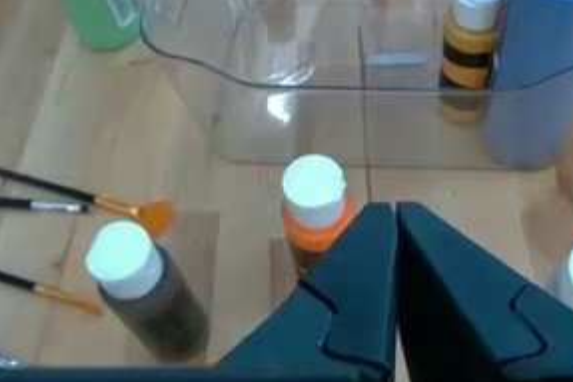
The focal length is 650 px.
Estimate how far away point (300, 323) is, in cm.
6.5
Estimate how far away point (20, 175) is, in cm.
40.7
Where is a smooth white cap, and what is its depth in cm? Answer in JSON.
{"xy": [122, 259], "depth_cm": 26.2}
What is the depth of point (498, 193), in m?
0.384
